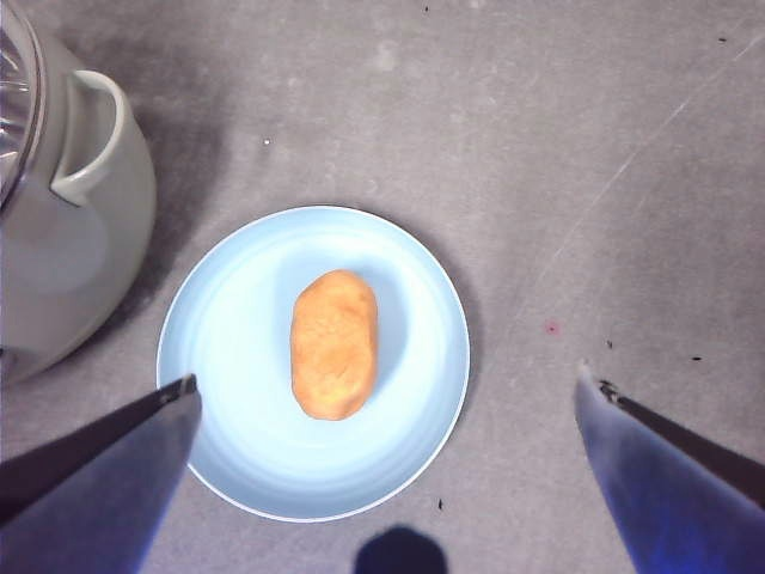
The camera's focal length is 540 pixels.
Which direction, right or left, gets the lid over to the potato?
Answer:
right
Going by the photo, to move the lid to where the plate near column 280, row 463 is, would you go right or left?
Answer:
right
Using the lid as the origin, is the potato up or down along the image's vertical axis?
Answer:
down
The plate near column 280, row 463 is the goal: which vertical direction on screen gets the lid there?
Answer:
down
